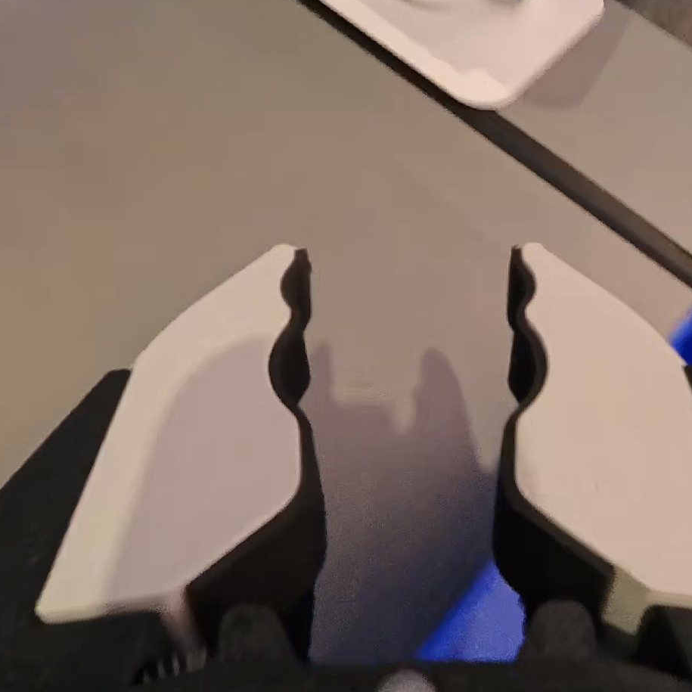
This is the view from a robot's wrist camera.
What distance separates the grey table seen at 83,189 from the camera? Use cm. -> 35.0 cm
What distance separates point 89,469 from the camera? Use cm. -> 8.3 cm
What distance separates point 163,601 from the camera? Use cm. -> 6.8 cm
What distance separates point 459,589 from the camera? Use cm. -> 28.3 cm
